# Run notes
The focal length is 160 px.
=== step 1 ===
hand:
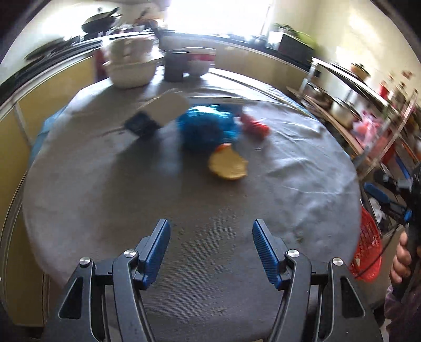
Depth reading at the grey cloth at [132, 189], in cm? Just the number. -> 19
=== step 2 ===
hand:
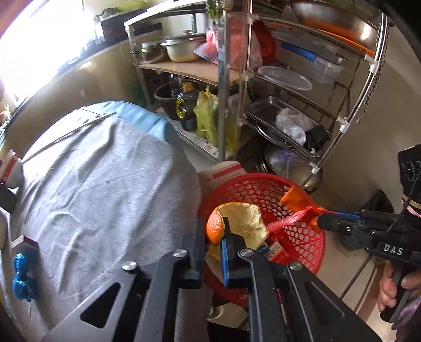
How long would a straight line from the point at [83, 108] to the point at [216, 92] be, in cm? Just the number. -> 56
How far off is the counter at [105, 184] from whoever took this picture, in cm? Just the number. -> 24
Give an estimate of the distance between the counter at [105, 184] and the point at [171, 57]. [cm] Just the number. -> 66
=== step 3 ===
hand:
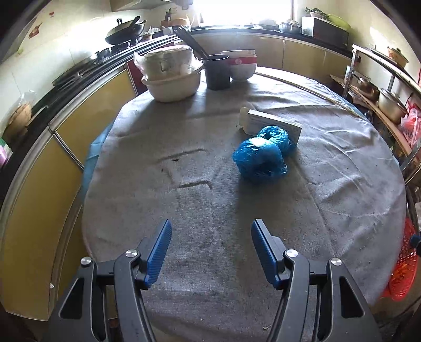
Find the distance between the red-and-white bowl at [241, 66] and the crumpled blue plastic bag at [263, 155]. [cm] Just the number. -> 38
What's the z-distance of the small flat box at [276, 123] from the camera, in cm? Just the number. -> 26
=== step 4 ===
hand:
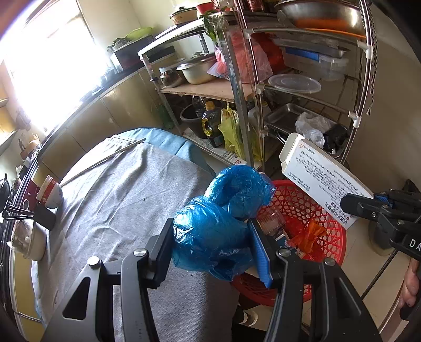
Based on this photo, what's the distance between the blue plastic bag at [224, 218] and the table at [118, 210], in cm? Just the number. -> 30
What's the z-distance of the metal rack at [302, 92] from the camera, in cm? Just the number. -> 34
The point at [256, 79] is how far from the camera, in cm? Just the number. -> 41
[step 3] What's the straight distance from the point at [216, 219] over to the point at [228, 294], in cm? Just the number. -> 10
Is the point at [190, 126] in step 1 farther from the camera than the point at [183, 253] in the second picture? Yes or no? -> yes
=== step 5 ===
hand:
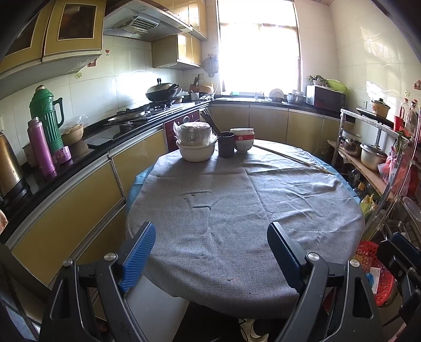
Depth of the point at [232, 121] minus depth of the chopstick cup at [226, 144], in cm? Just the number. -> 100
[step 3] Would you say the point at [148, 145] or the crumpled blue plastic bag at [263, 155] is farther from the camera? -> point at [148, 145]
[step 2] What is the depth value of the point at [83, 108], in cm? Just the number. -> 41
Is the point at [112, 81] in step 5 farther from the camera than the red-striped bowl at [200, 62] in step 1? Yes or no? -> yes
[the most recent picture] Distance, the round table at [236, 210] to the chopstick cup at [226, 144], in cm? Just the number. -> 36
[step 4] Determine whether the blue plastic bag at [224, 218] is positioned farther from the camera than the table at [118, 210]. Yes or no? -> no
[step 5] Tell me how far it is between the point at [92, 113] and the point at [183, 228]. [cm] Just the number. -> 112
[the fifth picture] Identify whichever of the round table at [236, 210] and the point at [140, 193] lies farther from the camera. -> point at [140, 193]
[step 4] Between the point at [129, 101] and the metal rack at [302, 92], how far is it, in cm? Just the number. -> 148
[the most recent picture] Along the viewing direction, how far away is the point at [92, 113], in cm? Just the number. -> 88
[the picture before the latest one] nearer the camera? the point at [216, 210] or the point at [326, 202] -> point at [216, 210]
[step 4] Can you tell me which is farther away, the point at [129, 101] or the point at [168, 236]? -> point at [129, 101]
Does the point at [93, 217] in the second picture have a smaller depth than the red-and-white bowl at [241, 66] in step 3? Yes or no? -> yes
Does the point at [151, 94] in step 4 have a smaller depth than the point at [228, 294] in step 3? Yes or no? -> no
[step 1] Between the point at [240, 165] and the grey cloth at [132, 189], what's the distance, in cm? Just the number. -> 15
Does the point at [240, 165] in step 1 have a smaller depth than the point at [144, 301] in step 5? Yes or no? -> yes
